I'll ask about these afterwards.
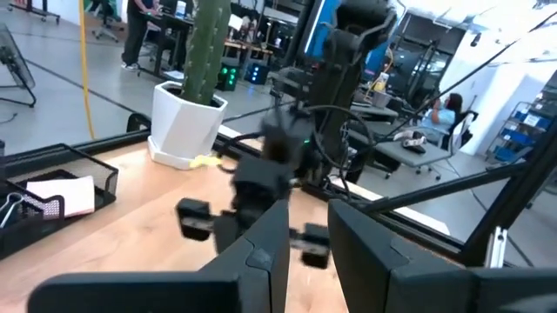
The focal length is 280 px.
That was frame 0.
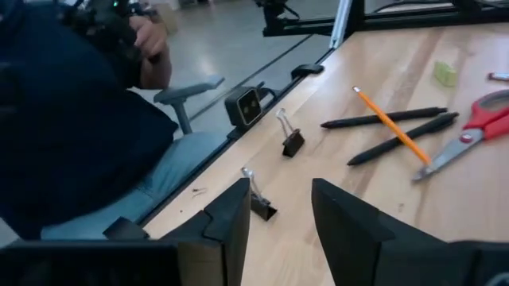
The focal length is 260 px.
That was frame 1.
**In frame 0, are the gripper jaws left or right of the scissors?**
Right

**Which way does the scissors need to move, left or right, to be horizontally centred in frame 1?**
Left

